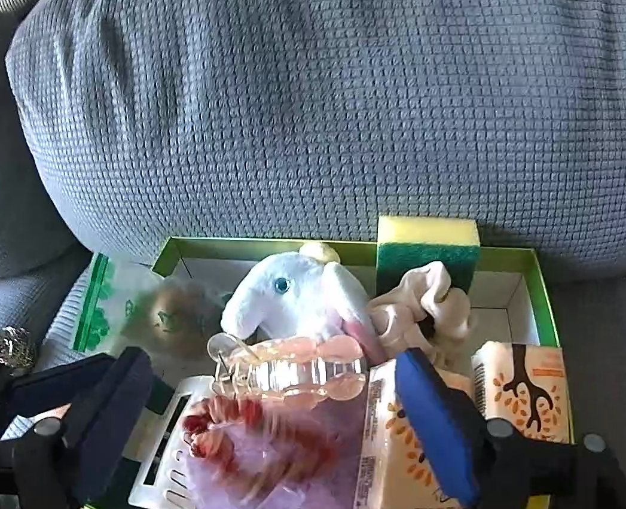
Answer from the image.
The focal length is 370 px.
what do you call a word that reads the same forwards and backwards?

It's called a palindrome.

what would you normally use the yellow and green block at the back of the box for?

scrubbing dishes

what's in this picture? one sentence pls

A gripper with black and blue fingers is over an open green-edged box of odds and ends, including a plush toy, a sponge, a scrunchie and tree-printed packs, set against a grey-blue textured cushion.

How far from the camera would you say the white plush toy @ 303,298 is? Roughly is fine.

210 millimetres

